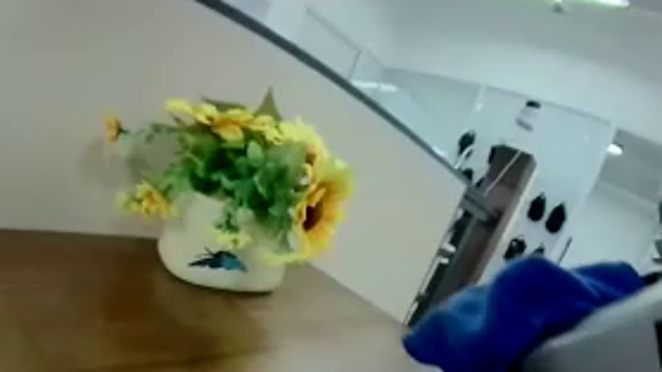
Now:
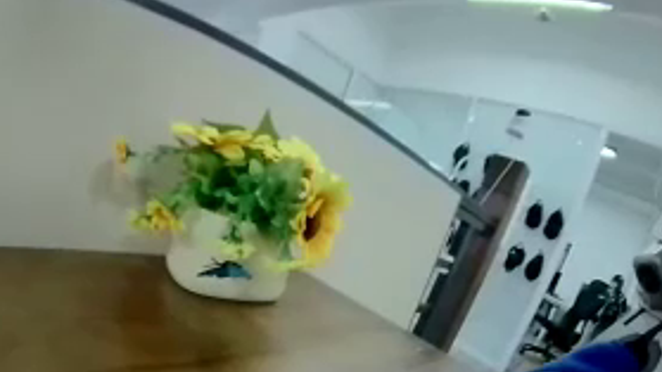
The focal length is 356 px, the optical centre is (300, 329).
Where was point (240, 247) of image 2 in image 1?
[236, 236]
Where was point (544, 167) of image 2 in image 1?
[550, 160]
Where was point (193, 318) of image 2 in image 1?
[183, 310]
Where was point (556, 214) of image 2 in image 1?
[559, 208]
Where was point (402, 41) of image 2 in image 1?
[412, 24]
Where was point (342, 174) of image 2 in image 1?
[347, 160]
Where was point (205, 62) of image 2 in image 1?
[206, 36]
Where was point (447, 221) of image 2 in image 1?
[450, 210]
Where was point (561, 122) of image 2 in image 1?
[570, 115]
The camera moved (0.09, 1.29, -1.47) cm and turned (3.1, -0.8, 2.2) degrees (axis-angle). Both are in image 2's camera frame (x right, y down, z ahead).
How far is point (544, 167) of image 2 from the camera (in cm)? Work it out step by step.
In image 1: (550, 160)
Lens distortion: too large to triangulate
Depth ~ 259.7 cm
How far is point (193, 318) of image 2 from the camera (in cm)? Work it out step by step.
In image 1: (183, 310)
Lens distortion: small
Corrected for the turn = (183, 310) rotated by (-3.1, 0.8, -2.2) degrees = (188, 334)
Shift in y = 334 - 318 = 16 px
Pixels from centre = 334 - 329 = 5 px
Depth = (focal length * move down - pixels from centre * move ahead) / shift = (356 * 1.29 - 5 * (-1.47)) / 16 = (459.24 - (-7.35)) / 16 = 466.59 / 16 = 29.2 cm
